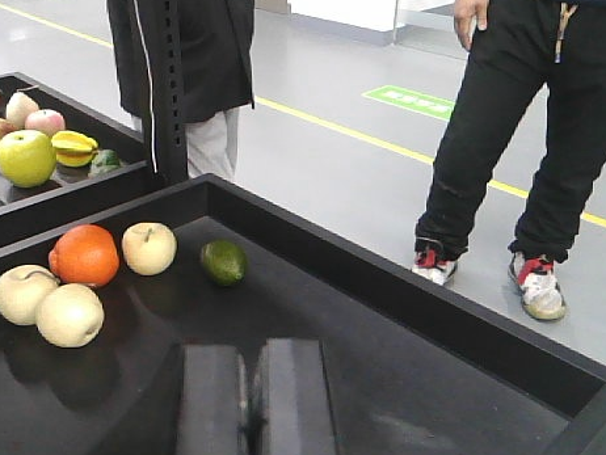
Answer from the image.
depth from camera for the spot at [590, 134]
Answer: 1.8m
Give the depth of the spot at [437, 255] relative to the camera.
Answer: 2.2m
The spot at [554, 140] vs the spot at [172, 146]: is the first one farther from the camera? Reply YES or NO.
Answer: YES
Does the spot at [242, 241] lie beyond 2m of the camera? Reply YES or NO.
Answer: NO
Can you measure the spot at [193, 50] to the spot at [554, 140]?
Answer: 1.1m
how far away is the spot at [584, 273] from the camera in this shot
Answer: 2.3m
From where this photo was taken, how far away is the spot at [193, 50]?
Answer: 1.3m
